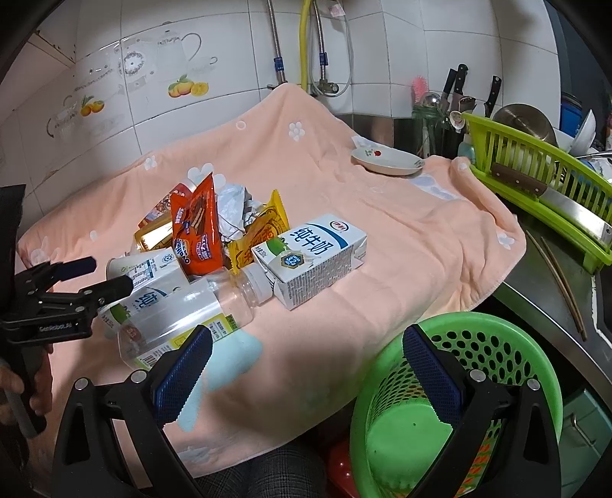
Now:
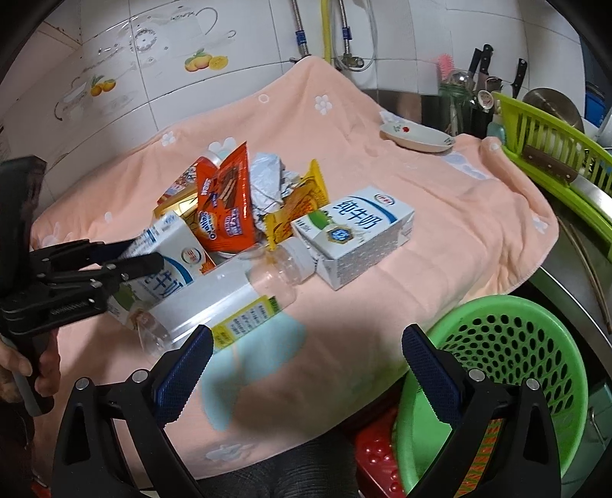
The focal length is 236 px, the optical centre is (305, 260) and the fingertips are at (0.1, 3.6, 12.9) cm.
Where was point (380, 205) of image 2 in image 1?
[334, 232]
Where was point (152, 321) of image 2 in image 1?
[138, 334]
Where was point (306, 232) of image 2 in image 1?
[263, 257]
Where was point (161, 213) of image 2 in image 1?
[141, 238]
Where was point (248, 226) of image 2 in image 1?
[216, 251]
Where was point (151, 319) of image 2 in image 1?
[138, 333]
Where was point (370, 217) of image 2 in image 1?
[322, 243]
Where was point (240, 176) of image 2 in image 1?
[208, 205]
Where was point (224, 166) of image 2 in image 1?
[194, 195]
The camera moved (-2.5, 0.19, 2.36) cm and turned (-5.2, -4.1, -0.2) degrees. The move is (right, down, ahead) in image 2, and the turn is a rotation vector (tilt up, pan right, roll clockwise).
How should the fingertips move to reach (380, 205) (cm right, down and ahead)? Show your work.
In image 1: (334, 232)
Lens distortion: too large to triangulate
Estimated depth ~ 21.8 cm
Right of the camera ~ 7.4 cm
Down from the camera ~ -5.4 cm
From the fingertips = (right, down, depth) - fingertips = (7.4, -5.4, 21.8) - (0.1, 3.6, 12.9) = (7.3, -9.0, 8.9) cm
Would the fingertips close on that exact spot? no
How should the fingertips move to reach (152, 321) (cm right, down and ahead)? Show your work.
In image 1: (138, 334)
Lens distortion: too large to triangulate
Estimated depth ~ 17.3 cm
Right of the camera ~ -13.6 cm
Down from the camera ~ 5.4 cm
From the fingertips = (right, down, depth) - fingertips = (-13.6, 5.4, 17.3) - (0.1, 3.6, 12.9) = (-13.7, 1.8, 4.4) cm
Would the fingertips close on that exact spot? no
